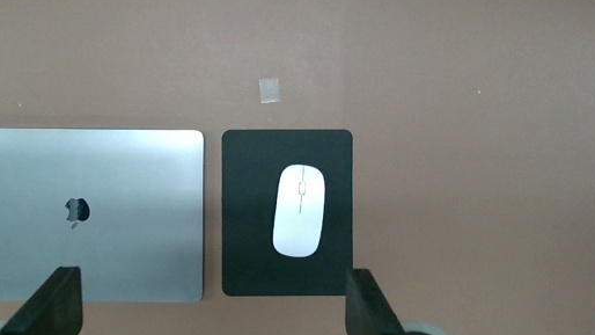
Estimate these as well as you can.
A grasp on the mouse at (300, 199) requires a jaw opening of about 5.9cm.
